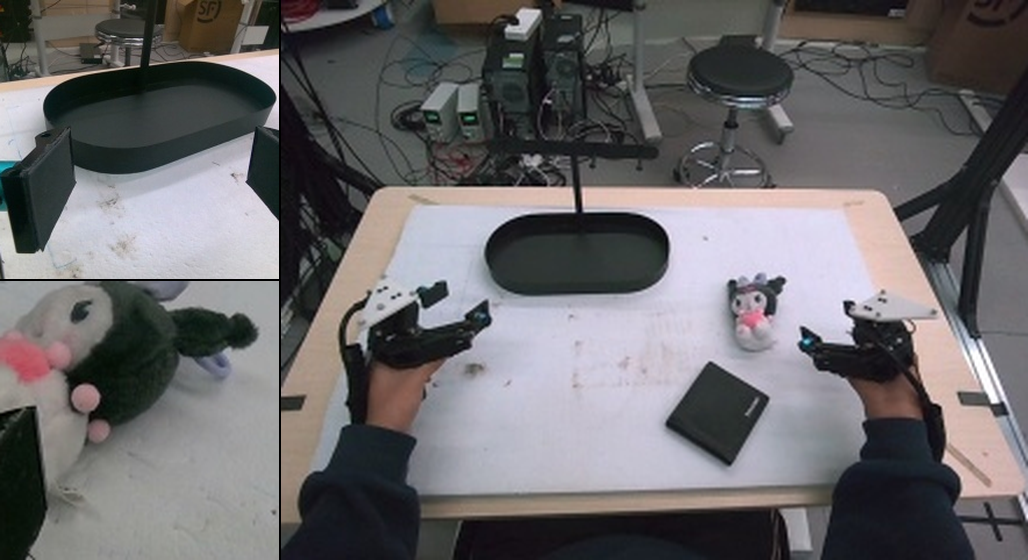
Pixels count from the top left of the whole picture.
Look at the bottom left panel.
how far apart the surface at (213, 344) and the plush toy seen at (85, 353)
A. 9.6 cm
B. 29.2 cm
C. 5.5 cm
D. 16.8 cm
C.
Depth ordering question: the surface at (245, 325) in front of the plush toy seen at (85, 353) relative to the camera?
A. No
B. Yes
A.
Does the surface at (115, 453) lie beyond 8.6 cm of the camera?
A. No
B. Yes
B.
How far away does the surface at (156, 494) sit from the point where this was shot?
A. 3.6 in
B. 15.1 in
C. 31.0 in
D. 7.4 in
D.
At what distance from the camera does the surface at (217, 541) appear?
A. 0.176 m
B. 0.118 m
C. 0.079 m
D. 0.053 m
A.
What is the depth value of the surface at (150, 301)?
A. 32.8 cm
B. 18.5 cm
B.
